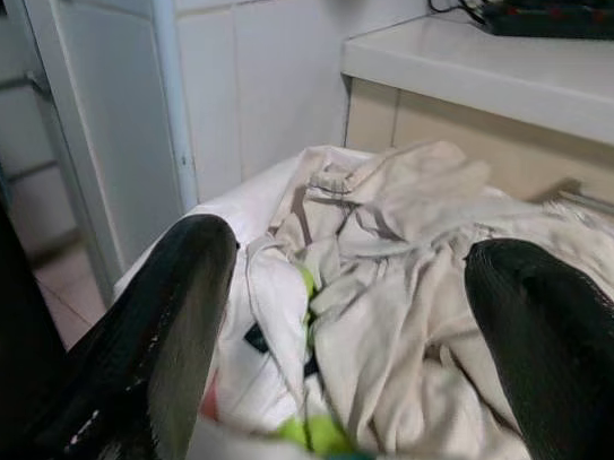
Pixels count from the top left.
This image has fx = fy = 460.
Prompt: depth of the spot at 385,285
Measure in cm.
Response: 33.5

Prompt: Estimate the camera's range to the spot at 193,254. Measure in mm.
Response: 82

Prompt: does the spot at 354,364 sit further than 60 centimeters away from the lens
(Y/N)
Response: N

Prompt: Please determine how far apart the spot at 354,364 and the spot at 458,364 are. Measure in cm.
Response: 6.7

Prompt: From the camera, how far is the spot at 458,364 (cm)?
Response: 29.4

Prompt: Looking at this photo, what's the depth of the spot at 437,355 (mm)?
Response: 299

